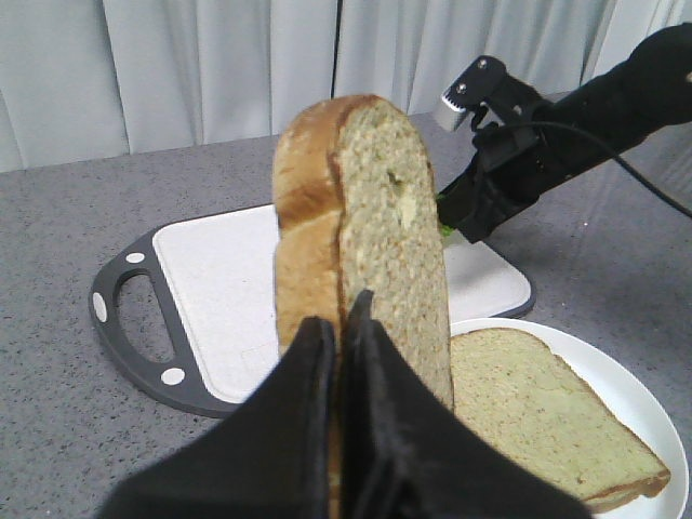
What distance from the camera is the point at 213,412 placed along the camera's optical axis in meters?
0.354

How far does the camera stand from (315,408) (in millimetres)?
87

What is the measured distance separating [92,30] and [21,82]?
92mm

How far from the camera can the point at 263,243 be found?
51.4cm

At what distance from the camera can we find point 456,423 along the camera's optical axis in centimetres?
8.1

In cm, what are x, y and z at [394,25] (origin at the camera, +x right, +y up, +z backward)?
(6.6, 29.6, -75.1)

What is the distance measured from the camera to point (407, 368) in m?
0.101

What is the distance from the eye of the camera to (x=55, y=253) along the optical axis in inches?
19.20

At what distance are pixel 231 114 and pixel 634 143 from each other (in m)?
0.499

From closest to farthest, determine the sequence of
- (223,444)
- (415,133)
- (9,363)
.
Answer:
(223,444)
(415,133)
(9,363)

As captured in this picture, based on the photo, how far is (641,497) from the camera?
1.055 ft

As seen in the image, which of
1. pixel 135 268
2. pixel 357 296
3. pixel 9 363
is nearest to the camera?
pixel 357 296

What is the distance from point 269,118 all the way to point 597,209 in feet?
1.439

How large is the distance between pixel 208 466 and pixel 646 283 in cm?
54.5

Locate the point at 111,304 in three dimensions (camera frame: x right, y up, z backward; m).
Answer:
(-0.183, -0.054, -0.415)

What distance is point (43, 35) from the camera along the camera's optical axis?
549mm

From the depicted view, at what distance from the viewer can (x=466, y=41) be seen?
32.49 inches

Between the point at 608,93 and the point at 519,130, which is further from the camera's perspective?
the point at 519,130

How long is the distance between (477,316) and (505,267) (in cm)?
8.3

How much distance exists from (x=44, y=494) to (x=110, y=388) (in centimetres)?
7.8

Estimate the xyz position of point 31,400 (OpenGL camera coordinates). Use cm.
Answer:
(-21.0, -11.0, -35.6)

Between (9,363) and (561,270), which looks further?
(561,270)
